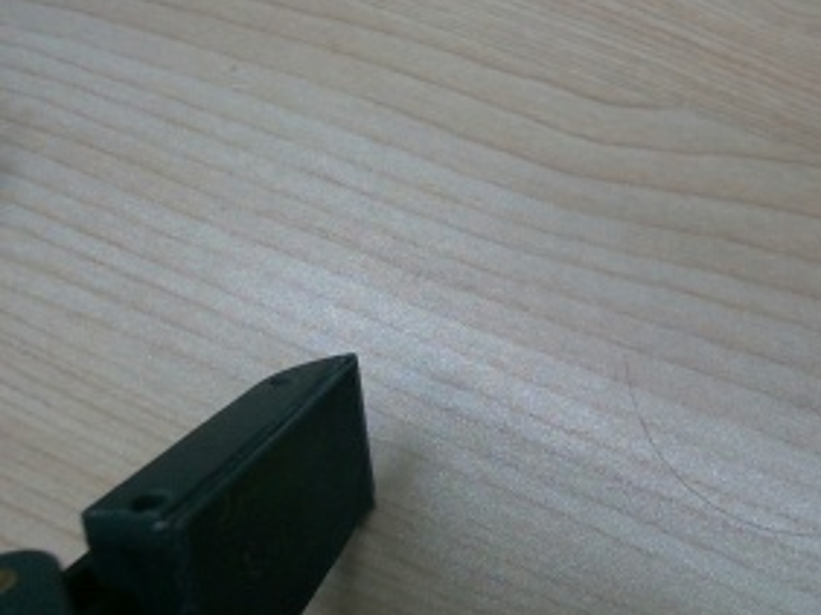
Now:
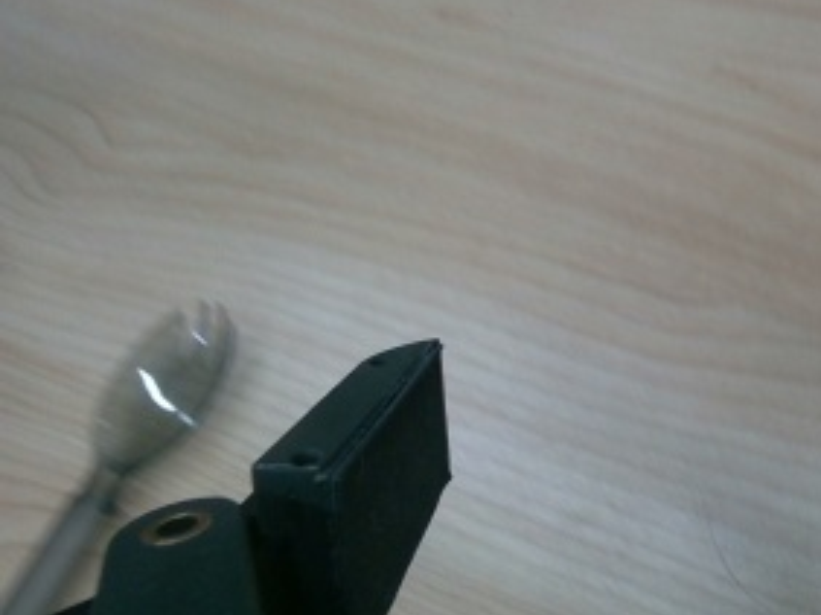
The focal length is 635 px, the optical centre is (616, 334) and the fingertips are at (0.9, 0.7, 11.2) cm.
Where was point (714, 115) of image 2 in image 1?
out of view
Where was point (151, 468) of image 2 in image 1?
out of view
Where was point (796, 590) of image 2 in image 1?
[745, 478]
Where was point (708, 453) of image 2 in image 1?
[637, 298]
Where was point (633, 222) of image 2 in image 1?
[553, 3]
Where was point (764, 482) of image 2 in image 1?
[710, 336]
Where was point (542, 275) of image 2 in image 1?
[425, 66]
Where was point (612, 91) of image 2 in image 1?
out of view
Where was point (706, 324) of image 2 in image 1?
[643, 133]
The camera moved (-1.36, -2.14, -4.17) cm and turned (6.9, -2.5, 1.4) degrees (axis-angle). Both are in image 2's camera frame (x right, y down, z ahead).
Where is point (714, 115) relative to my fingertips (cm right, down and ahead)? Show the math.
In image 1: out of view, so can't triangulate
Depth ≈ 20.6 cm
Right of the camera = (x - centre x) × depth / focal length = (714 - 616) × 20.6 / 635 = 3.2 cm
Down from the camera = (y - centre y) × depth / focal length = (115 - 334) × 20.6 / 635 = -7.1 cm
From the fingertips = (right, down, depth) - fingertips = (3.2, -7.1, 20.6) - (0.9, 0.7, 11.2) = (2.3, -7.8, 9.4) cm
Between the fingers? no
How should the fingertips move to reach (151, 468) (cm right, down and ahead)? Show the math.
In image 1: out of view, so can't triangulate
Depth ≈ 15.6 cm
Right of the camera = (x - centre x) × depth / focal length = (151 - 616) × 15.6 / 635 = -11.4 cm
Down from the camera = (y - centre y) × depth / focal length = (468 - 334) × 15.6 / 635 = 3.3 cm
From the fingertips = (right, down, depth) - fingertips = (-11.4, 3.3, 15.6) - (0.9, 0.7, 11.2) = (-12.3, 2.6, 4.4) cm
Between the fingers? no
